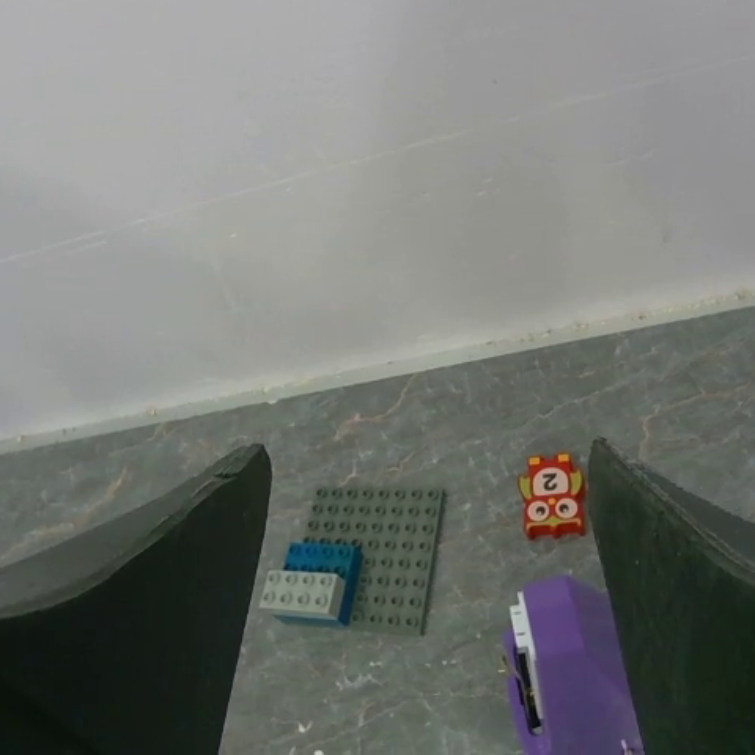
> i need the depth for the purple wedge stand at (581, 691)
36 cm
> Must the jaws be moved left so they line up with the purple wedge stand? Answer yes or no.
No
